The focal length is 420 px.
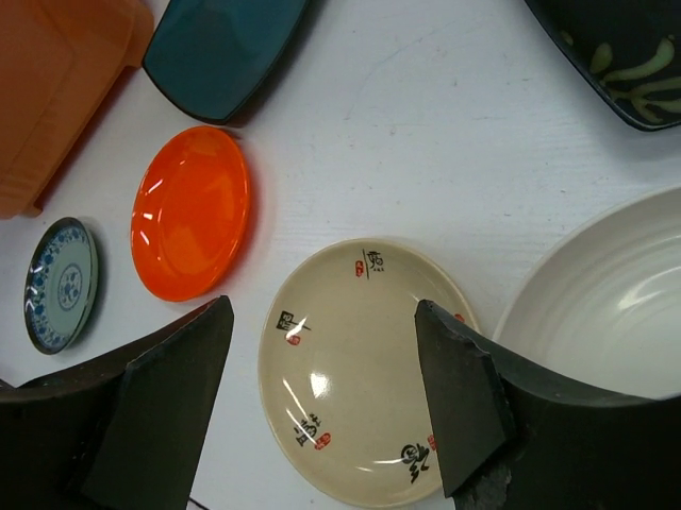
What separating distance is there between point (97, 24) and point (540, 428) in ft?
1.66

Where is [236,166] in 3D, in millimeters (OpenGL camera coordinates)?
(-82, 75, -328)

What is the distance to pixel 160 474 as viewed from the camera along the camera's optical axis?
9.1cm

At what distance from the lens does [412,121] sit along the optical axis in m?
0.27

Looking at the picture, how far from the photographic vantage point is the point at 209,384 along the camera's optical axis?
125 millimetres

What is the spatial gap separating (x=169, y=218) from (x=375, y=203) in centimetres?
20.8

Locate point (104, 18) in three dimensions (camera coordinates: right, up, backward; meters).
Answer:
(-0.233, 0.240, -0.406)

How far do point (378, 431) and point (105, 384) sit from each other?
7.70 inches

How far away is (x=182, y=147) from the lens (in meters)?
0.37

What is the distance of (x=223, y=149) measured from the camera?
0.34 metres

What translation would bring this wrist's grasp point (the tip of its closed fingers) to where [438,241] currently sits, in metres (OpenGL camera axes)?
(0.064, 0.028, -0.094)

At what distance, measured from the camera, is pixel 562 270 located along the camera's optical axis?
7.54 inches

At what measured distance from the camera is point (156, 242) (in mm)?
380

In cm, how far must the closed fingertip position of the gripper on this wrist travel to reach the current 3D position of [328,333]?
12.6

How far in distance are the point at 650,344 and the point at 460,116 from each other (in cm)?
15.5

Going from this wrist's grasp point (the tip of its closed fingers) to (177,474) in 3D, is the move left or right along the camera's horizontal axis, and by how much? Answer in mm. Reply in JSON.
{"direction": "left", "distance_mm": 34}

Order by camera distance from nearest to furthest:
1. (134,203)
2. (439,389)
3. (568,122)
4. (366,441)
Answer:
(439,389)
(568,122)
(366,441)
(134,203)

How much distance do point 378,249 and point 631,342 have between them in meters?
0.13

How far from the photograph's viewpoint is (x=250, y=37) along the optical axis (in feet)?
1.13

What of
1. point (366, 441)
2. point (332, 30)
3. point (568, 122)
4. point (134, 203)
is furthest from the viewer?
point (134, 203)

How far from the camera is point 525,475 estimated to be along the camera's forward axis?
67 millimetres

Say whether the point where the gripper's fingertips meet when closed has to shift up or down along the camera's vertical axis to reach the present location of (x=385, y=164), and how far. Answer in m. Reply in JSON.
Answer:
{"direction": "up", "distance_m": 0.080}

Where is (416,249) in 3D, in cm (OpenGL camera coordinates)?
(4.5, 0.7, -25.1)

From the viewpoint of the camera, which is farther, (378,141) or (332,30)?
(332,30)

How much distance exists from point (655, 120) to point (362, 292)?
16.8 centimetres

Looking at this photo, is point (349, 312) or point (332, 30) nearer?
point (349, 312)

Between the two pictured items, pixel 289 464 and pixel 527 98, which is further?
pixel 289 464
